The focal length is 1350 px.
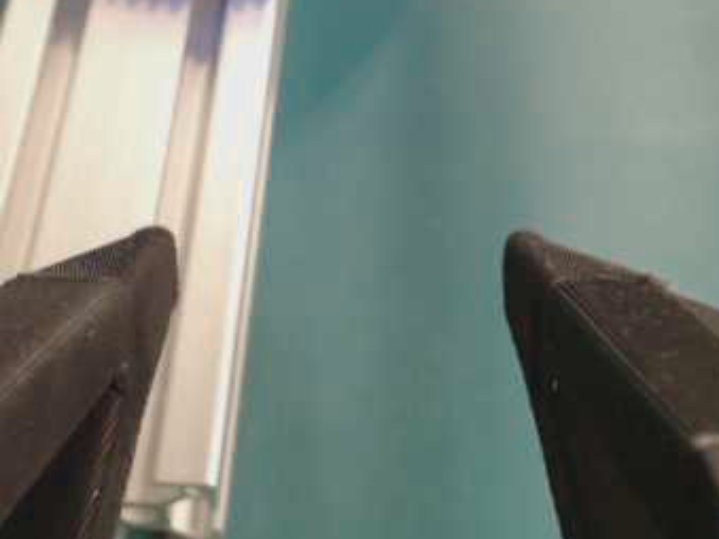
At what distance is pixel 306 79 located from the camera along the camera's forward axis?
0.327 meters

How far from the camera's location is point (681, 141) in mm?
320

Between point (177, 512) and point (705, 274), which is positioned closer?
point (177, 512)

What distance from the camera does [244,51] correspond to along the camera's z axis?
0.983 feet

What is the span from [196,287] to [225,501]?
0.043 meters

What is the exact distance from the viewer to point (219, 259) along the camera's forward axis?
0.898 feet

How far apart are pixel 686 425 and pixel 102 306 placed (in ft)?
0.203

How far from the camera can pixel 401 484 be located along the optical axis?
0.270 metres

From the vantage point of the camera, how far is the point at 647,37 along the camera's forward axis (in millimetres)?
339

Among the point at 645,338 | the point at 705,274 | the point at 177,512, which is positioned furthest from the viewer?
the point at 705,274

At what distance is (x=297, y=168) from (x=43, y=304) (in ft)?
0.603

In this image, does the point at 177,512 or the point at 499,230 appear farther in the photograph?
the point at 499,230

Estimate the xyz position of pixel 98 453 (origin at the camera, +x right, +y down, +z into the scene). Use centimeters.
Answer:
(-2.7, 1.9, 14.1)

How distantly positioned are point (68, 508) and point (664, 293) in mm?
62

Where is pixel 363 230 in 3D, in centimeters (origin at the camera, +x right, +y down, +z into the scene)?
(0.1, -0.9, 30.2)

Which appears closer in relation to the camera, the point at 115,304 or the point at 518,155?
the point at 115,304

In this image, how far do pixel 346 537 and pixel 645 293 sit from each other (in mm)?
145

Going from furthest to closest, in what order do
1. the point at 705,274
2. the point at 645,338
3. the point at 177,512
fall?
the point at 705,274, the point at 177,512, the point at 645,338

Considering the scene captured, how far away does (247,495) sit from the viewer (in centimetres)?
26.7

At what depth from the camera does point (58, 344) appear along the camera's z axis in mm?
121

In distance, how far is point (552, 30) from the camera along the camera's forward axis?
1.114 ft

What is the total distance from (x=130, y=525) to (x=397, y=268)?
8.1 centimetres

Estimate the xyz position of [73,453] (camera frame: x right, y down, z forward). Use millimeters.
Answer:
(-29, 19, 140)
